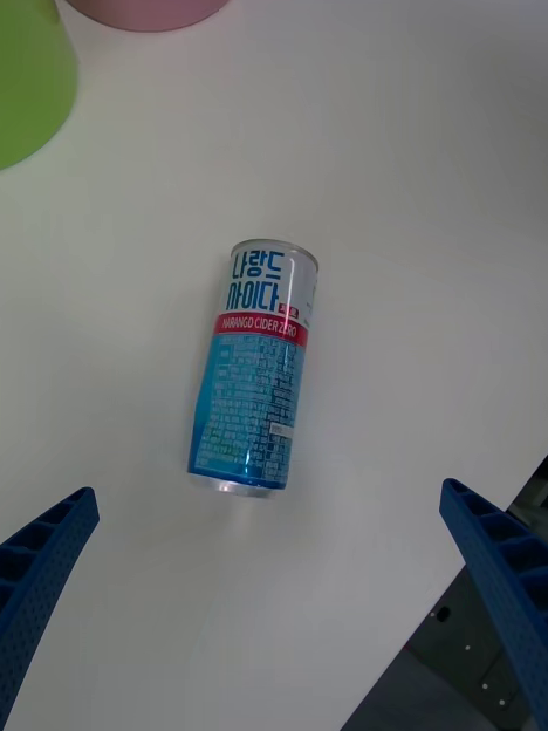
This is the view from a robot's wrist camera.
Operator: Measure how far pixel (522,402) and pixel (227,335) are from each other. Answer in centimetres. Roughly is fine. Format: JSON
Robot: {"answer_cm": 18}
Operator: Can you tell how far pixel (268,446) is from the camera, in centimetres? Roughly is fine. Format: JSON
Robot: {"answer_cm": 22}
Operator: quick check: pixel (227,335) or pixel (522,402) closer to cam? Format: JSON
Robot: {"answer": "pixel (227,335)"}
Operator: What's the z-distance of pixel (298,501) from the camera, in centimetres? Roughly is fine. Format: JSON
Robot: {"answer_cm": 26}
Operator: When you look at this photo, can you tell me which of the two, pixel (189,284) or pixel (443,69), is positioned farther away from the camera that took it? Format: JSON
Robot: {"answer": "pixel (443,69)"}
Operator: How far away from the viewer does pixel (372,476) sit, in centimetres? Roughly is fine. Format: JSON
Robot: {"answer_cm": 26}
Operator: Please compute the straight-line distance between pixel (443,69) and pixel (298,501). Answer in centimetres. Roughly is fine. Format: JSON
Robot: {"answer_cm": 32}
